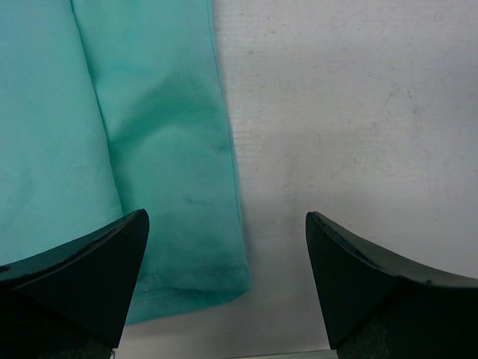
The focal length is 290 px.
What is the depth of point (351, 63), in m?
0.193
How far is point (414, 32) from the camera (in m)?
0.196
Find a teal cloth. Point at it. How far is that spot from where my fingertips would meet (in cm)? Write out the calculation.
Where the fingertips would meet: at (227, 216), depth ~ 14.9 cm
Teal cloth: at (148, 54), depth ~ 17.9 cm
Ahead = object depth - fingertip depth = 17.9 - 14.9 = 3.0 cm
Right of the fingertips ~ -5.0 cm
Down from the fingertips ~ -9.6 cm
Straight-line distance = sqrt(ahead**2 + right**2 + down**2) = sqrt(3.0**2 + (-5.0)**2 + (-9.6)**2) = 11.2 cm
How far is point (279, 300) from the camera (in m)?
0.189
